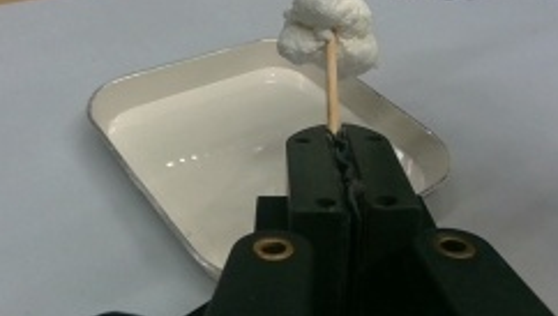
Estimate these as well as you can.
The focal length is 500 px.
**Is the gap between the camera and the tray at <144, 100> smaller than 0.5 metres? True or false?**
true

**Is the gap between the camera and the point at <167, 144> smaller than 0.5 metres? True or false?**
true

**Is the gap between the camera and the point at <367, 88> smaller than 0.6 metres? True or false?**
true

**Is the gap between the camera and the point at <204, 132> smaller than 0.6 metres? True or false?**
true

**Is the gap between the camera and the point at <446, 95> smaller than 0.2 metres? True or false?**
false

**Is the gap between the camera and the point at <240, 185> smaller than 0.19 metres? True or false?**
false

